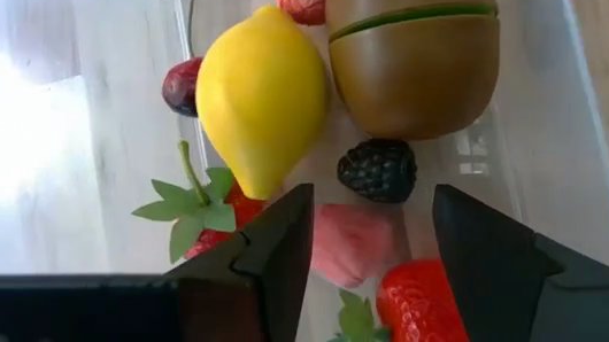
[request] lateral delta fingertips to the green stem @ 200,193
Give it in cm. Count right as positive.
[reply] -7
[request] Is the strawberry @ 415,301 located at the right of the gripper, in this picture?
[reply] Yep
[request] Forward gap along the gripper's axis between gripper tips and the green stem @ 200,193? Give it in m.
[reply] 0.04
